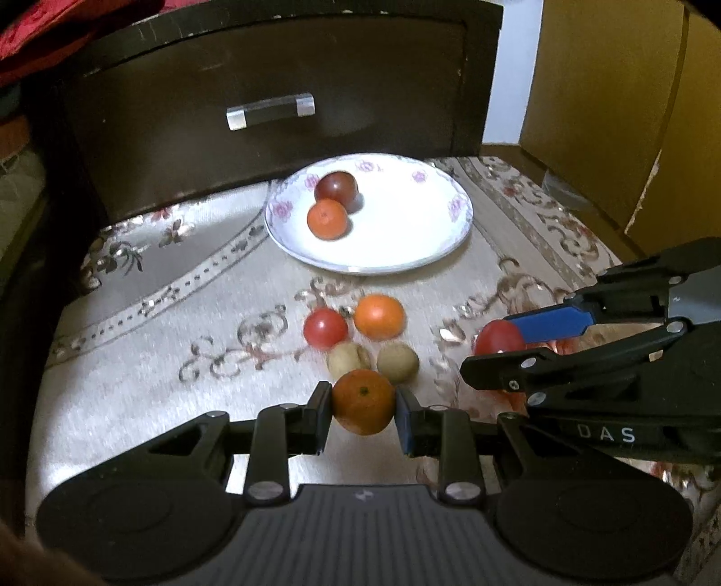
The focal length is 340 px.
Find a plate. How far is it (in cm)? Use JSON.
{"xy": [414, 214], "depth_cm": 30.8}
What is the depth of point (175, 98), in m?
0.246
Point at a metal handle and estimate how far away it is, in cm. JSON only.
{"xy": [301, 104], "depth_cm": 28.5}
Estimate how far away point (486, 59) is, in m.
0.297
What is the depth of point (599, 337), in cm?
22.2
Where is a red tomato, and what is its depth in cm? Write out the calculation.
Position in the image: (324, 328)
Edges: (306, 340), (342, 316)
Size in the image = √((342 − 306)² + (340 − 316)²) = 43 px
True size ≈ 2.8 cm
Depth = focal length × true size / size in the image = 340 × 2.8 / 43 = 22.1 cm
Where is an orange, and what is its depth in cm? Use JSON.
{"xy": [361, 397], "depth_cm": 13.5}
